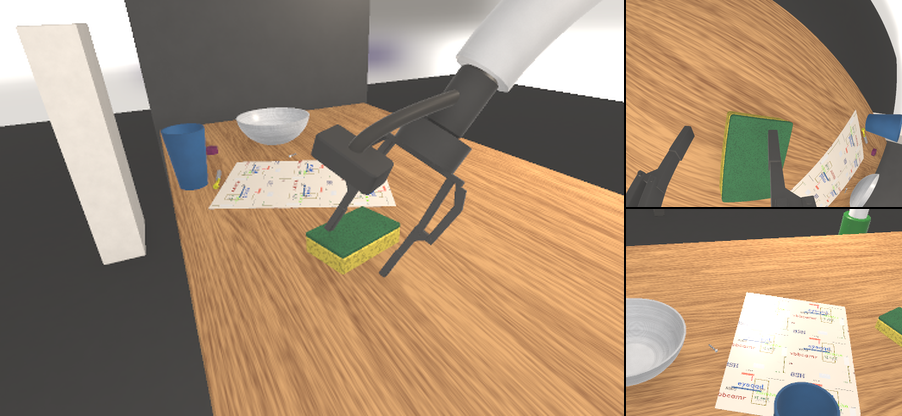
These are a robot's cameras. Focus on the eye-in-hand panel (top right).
- the cup at x=884, y=125 compared to the sponge at x=749, y=155, nearer: the sponge
- depth to the bolt at x=863, y=132: 26.5 cm
- the sponge at x=749, y=155 to the nut at x=873, y=152 dist: 48.2 cm
- depth reading for the nut at x=873, y=152: 32.9 cm
